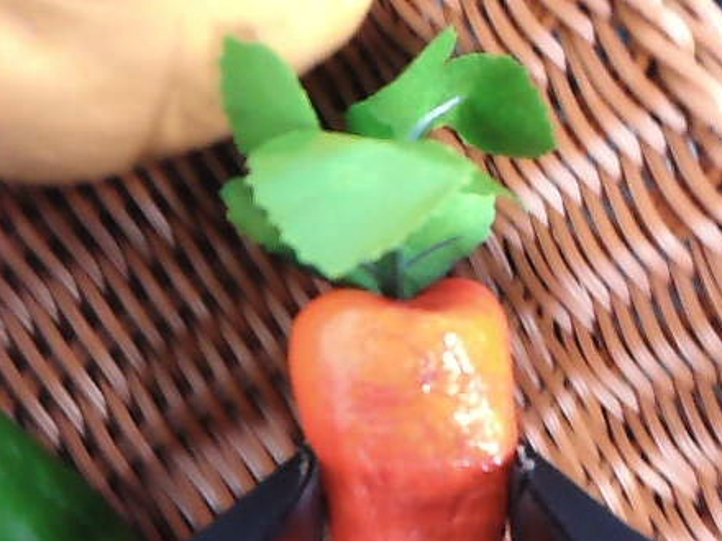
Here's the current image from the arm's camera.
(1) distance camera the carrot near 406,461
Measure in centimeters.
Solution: Roughly 10.8 centimeters
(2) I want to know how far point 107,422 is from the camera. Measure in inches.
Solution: Roughly 6.1 inches
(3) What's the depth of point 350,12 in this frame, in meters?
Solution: Roughly 0.131 meters
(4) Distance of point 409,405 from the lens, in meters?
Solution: Roughly 0.107 meters
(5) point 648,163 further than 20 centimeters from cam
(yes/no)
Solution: No
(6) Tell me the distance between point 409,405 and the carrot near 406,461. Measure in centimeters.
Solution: Roughly 0.9 centimeters
